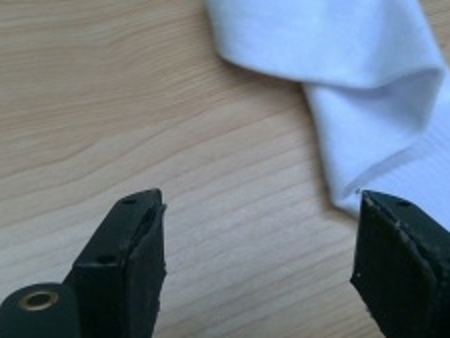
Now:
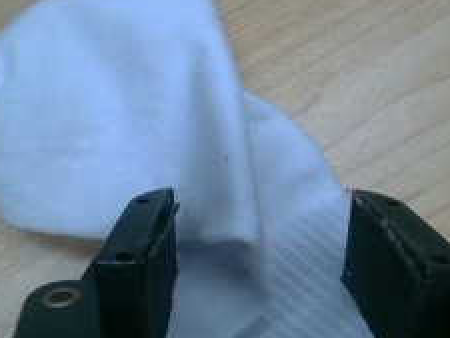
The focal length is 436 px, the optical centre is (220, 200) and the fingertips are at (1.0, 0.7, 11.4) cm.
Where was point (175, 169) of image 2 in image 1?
[365, 44]
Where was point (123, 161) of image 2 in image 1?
[326, 34]
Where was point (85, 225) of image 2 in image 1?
[293, 70]
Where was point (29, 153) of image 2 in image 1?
[263, 18]
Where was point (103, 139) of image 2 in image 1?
[315, 19]
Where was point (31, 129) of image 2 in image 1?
[268, 3]
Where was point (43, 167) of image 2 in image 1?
[269, 29]
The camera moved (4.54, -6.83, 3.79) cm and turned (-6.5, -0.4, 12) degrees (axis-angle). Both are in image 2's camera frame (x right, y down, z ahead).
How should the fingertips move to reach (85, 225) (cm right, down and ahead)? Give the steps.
Same point in image 1: (293, 70)
Lens distortion: small
Without the rotation = (293, 70) rotated by (6.5, 0.4, -12) degrees = (264, 1)
Shift in y = 1 - 225 = -224 px
Pixels from centre = 1 - 200 = -199 px
Depth = (focal length · move down - pixels from centre · move ahead) / shift = (436 · (-6.83) - (-199) · 3.79) / (-224) = (-2977.88 - (-754.21)) / (-224) = -2223.67 / (-224) = 9.9 cm
Right of the camera = (x - centre x) · depth / focal length = (85 - 220) · 9.9 / 436 = -3.1 cm
Down from the camera = (y - centre y) · depth / focal length = (225 - 200) · 9.9 / 436 = 0.6 cm
From the fingertips = (right, down, depth) - fingertips = (-3.1, 0.6, 9.9) - (1.0, 0.7, 11.4) = (-4.1, -0.1, -1.5) cm
Is that point where the fingertips would close? maybe
